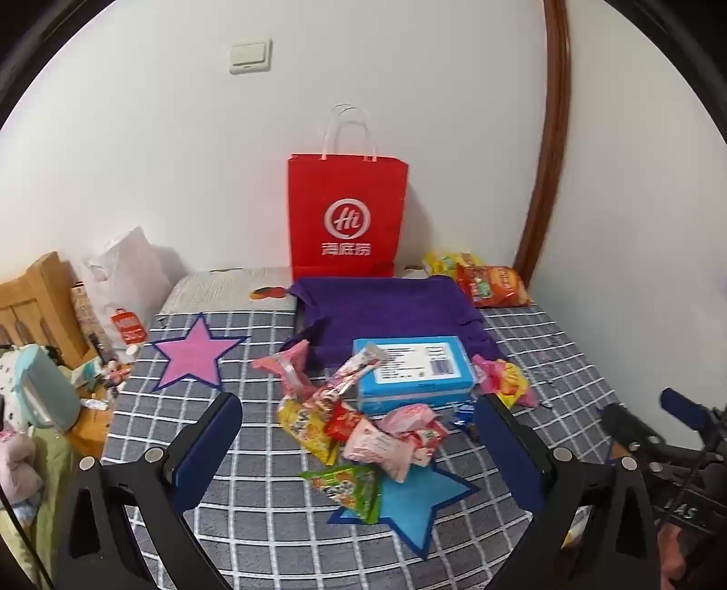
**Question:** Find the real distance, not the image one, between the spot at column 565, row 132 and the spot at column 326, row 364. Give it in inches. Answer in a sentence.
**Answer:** Measured point to point, the spot at column 565, row 132 and the spot at column 326, row 364 are 34.6 inches apart.

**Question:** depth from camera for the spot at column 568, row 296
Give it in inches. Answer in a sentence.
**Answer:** From the lens, the spot at column 568, row 296 is about 25.1 inches away.

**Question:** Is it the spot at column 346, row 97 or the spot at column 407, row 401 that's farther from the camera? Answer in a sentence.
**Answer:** Looking at the spot at column 346, row 97 and the spot at column 407, row 401, the one further back is the spot at column 346, row 97.

